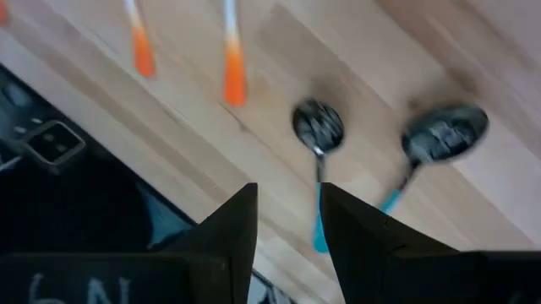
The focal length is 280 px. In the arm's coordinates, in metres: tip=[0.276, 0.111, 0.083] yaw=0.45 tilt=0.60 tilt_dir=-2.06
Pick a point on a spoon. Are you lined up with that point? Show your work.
Spoon: at (318, 126)
Where the gripper would land, going straight down: (353, 103)
Gap right in the picture: about -0.015 m
Gap up in the picture: about -0.014 m
Picture right, in the arm's axes = (cos(yaw), sin(yaw)) = (cos(0.45), sin(0.45)) = (0.900, 0.435)
Picture up, in the arm's axes = (-sin(yaw), cos(yaw)) = (-0.435, 0.900)
Move = gap right * picture right + gap up * picture up = -0.015 * (0.900, 0.435) + (-0.014) * (-0.435, 0.900) = (-0.007, -0.019) m
Goal = tip + move = (0.276, 0.111) + (-0.007, -0.019) = (0.269, 0.092) m
Length of the move = sqrt((-0.007)^2 + (-0.019)^2) = 0.02025 m
Lined up (within 0.02 m)? 0.02025 >= 0.02, so no
